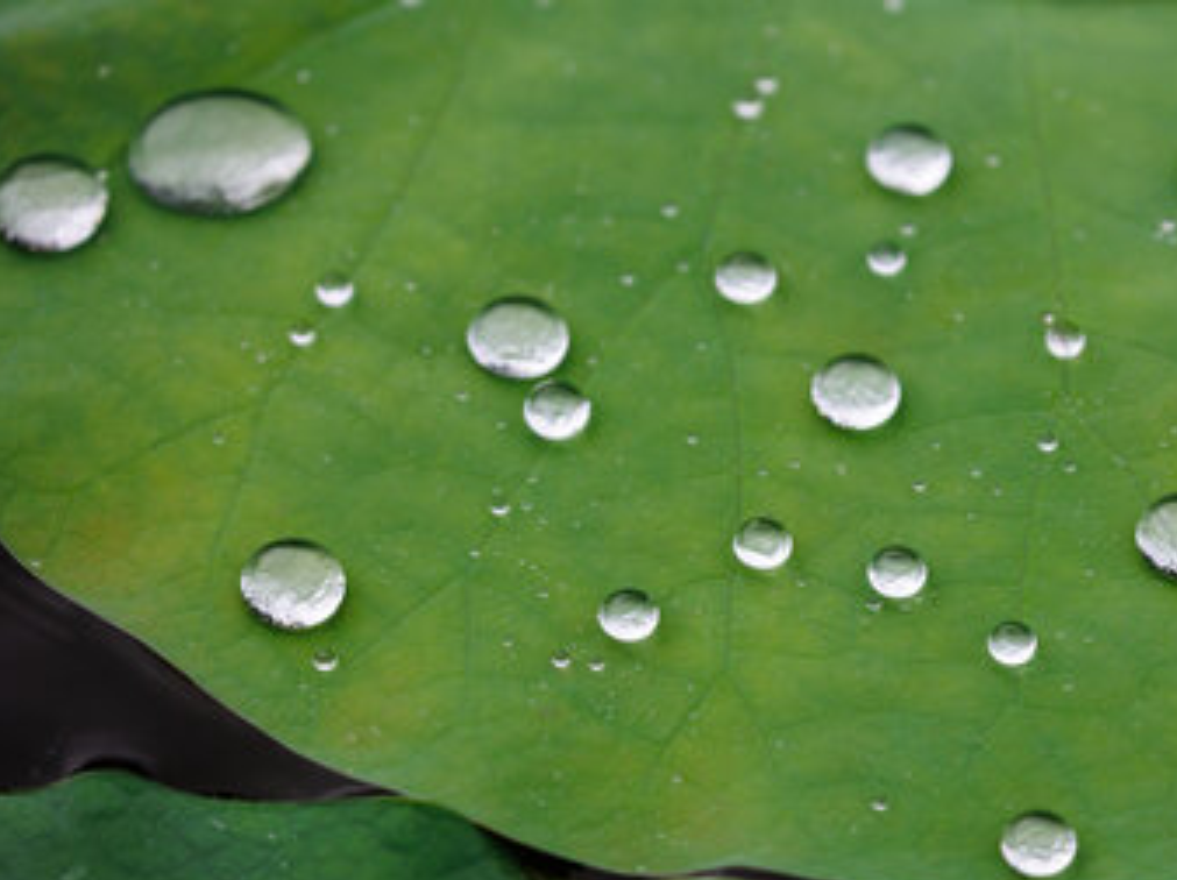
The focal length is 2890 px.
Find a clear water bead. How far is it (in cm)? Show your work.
Pixel: (221, 155)
Edge pixels: (130, 162), (309, 144)
Size in pixels = sqrt((309 - 130)^2 + (162 - 144)^2) = 180 px
Physical size: about 1.6 cm
Depth = focal length * physical size / size in pixels = 2890 * 1.6 / 180 = 25.7 cm
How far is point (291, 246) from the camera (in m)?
0.256
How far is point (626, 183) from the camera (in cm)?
25.8
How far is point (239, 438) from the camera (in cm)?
25.3
